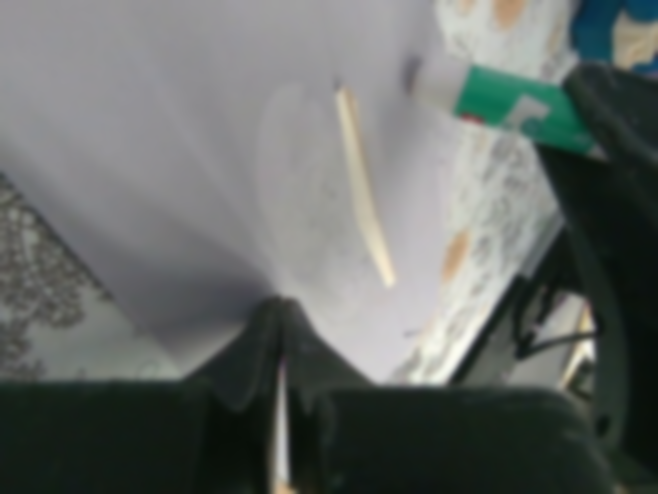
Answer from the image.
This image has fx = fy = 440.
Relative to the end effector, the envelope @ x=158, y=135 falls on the left.
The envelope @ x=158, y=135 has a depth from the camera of 10.4cm.
